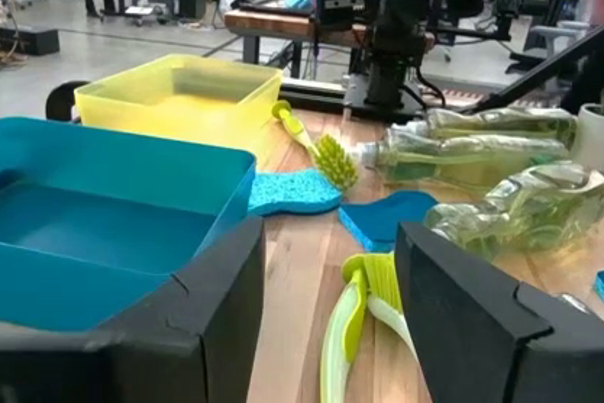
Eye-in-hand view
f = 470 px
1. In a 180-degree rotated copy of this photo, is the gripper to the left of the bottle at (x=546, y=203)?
No.
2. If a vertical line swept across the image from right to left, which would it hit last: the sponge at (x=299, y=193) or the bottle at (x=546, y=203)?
The sponge.
